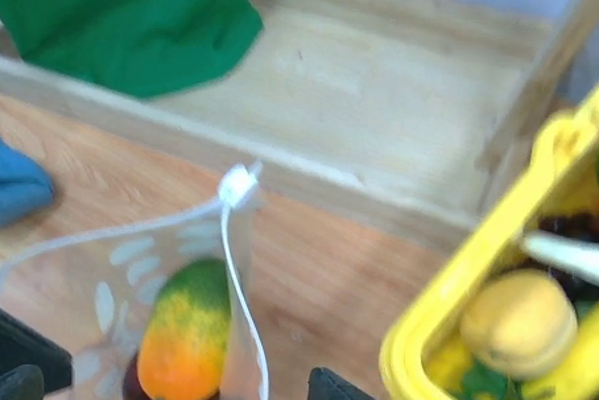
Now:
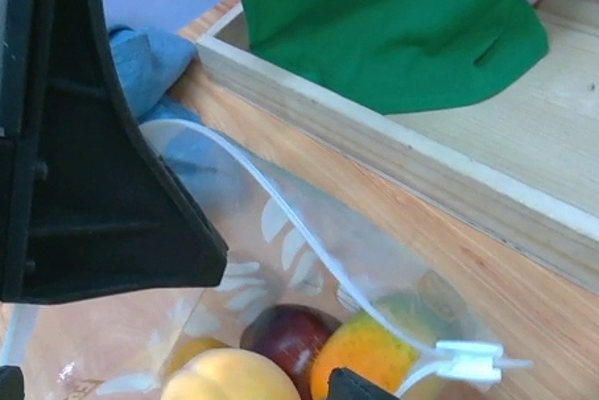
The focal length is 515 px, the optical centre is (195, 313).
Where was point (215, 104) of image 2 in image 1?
[3, 115]
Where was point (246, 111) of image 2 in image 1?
[34, 115]
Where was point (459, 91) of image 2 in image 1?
[208, 71]
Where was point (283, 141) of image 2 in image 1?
[75, 138]
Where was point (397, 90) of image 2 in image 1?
[160, 77]
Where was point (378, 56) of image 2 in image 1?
[136, 49]
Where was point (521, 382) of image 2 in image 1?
[303, 291]
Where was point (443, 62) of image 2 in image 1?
[190, 48]
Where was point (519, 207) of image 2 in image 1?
[269, 163]
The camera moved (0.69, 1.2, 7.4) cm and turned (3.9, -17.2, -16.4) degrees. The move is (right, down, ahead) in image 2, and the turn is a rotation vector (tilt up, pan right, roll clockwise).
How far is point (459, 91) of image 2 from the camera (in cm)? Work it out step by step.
Same point in image 1: (208, 71)
Lens distortion: small
With the camera's turn undone = (208, 71) rotated by (-3.9, 17.2, 16.4) degrees = (432, 133)
Parallax in y = 133 - 91 = 42 px
Pixels from centre = 133 - 313 = -180 px
Depth = (focal length × move down - pixels from centre × move ahead) / parallax = (515 × 1.2 - (-180) × 7.4) / 42 = (618 - (-1332)) / 42 = 1950 / 42 = 46.4 cm
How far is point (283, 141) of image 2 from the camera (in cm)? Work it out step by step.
Same point in image 1: (75, 138)
Lens distortion: small
With the camera's turn undone = (75, 138) rotated by (-3.9, 17.2, 16.4) degrees = (278, 174)
Parallax in y = 174 - 141 = 33 px
Pixels from centre = 174 - 313 = -139 px
Depth = (focal length × move down - pixels from centre × move ahead) / parallax = (515 × 1.2 - (-139) × 7.4) / 33 = (618 - (-1028.6)) / 33 = 1646.6 / 33 = 49.9 cm
